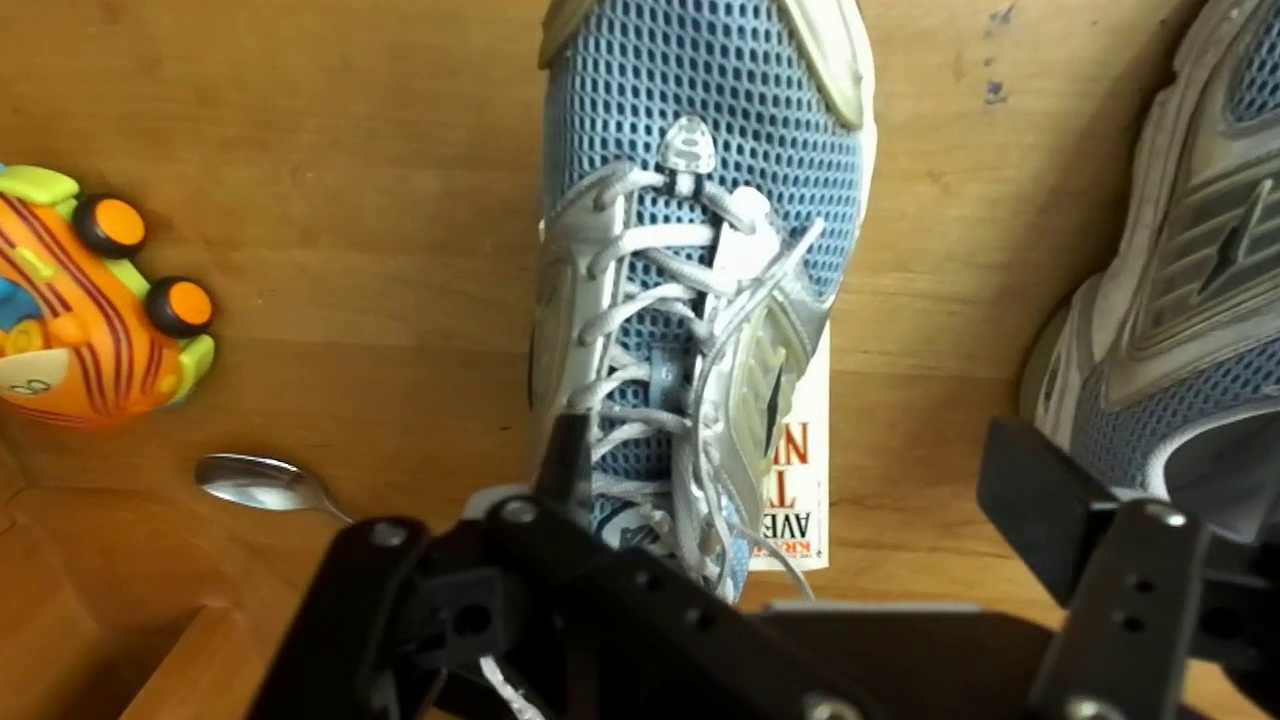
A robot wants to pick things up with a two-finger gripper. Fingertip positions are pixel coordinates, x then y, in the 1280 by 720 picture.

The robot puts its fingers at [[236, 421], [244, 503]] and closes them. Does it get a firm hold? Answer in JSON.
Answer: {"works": true}

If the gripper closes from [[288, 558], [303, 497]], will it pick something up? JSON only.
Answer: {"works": false, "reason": "finger_hits_object"}

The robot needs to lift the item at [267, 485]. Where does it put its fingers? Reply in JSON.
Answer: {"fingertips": [[250, 416], [252, 511]]}

